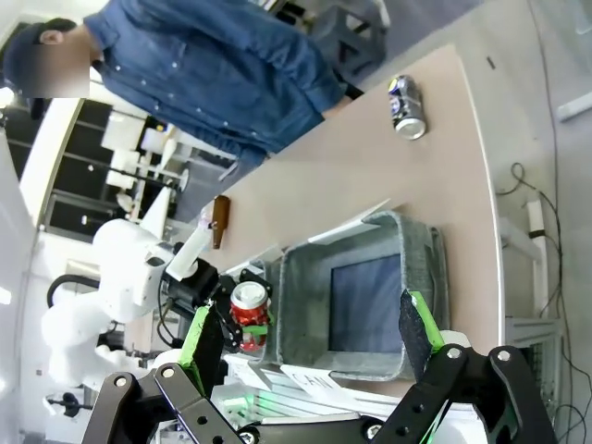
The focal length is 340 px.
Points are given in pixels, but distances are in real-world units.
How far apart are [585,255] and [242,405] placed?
1295mm

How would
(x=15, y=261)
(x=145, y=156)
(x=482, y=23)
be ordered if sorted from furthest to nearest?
(x=145, y=156) > (x=15, y=261) > (x=482, y=23)

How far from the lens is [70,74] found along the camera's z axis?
0.65 meters

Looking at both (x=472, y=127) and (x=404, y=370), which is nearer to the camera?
(x=404, y=370)

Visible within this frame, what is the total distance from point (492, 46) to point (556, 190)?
0.82 metres

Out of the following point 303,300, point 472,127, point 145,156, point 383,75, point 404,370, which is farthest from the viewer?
point 145,156

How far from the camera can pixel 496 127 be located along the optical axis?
1.26 metres

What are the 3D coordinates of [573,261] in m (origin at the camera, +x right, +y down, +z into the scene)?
(0.963, 0.114, 0.888)

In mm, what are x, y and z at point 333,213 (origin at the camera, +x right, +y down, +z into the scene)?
(77, -32, 701)

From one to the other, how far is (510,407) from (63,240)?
6.49 meters

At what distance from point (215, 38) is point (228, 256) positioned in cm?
67.6

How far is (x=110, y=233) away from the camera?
1.733 feet

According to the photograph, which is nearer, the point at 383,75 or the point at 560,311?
the point at 560,311

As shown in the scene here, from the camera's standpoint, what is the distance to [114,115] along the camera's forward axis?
20.256ft

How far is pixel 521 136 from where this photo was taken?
1.15 metres

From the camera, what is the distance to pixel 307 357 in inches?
23.70

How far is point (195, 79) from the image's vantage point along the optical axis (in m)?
0.76

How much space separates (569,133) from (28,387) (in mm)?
6692

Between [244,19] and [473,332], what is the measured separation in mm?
761

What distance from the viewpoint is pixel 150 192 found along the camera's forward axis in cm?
559.0

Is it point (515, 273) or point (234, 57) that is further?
point (515, 273)

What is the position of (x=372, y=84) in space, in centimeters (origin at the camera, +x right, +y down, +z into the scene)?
(49.7, -94.3, 204.1)

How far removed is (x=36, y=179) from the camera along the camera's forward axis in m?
4.70
